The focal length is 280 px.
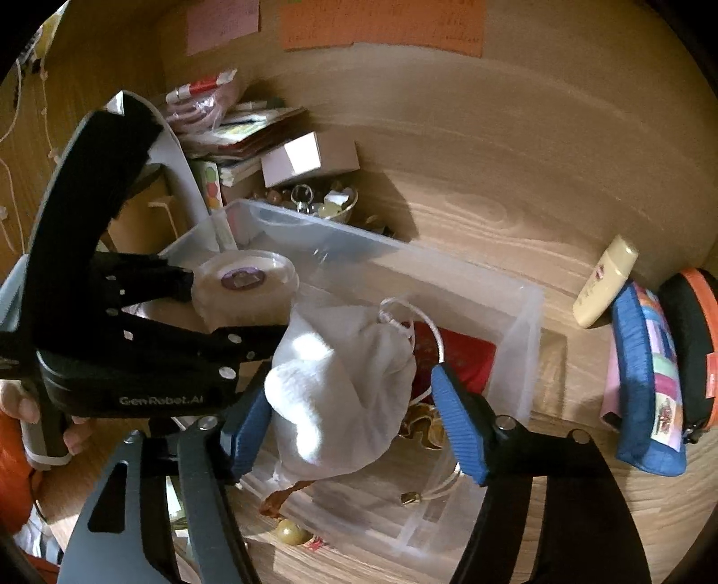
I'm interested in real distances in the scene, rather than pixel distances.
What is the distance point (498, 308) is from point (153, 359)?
0.627 feet

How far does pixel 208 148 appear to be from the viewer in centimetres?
20.7

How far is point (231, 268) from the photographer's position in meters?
0.17

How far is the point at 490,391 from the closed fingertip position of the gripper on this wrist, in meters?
0.09

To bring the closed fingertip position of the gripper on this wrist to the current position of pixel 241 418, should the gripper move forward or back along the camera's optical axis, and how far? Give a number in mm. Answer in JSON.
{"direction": "back", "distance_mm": 52}

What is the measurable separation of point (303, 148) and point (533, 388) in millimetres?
242

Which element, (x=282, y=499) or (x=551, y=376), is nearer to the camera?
(x=282, y=499)

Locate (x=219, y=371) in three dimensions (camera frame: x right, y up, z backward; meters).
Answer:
(-0.053, -0.029, -0.097)

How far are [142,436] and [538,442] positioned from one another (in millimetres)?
126

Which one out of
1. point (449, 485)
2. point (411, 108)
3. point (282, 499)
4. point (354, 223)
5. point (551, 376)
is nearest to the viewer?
point (282, 499)

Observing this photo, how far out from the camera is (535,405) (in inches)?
6.70

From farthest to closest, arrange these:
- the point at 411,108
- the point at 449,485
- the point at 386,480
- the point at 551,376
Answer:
the point at 411,108 → the point at 551,376 → the point at 386,480 → the point at 449,485

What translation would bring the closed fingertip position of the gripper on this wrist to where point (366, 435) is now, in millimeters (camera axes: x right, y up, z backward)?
(4, -20, 23)

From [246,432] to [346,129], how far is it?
285 millimetres

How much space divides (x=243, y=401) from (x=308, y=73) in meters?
0.31

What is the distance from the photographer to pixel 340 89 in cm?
22.4

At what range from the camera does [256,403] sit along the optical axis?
0.09 m

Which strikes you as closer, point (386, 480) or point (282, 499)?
point (282, 499)

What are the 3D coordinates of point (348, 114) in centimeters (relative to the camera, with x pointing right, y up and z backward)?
(-0.7, 19.0, -24.2)

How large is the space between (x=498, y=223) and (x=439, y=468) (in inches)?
9.07

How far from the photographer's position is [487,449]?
0.216ft

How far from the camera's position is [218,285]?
153 mm

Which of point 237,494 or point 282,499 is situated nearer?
point 282,499

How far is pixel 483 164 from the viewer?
0.22 m

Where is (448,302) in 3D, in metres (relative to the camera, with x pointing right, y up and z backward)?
(0.066, -0.003, -0.187)

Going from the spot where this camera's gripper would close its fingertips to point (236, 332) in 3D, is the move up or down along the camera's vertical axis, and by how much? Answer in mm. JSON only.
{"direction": "up", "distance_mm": 20}

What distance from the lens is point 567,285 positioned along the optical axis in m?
0.24
